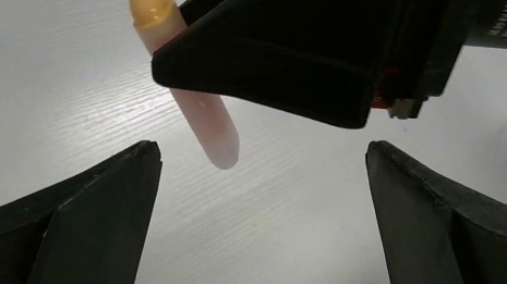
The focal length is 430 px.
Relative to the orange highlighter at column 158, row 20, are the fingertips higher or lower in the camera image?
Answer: In the camera image, the fingertips appear lower than the orange highlighter at column 158, row 20.
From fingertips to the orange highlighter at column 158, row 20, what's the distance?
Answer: That's about 2.3 in.
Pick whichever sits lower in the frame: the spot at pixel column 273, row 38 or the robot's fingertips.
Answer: In the frame, the robot's fingertips appear lower than the spot at pixel column 273, row 38.
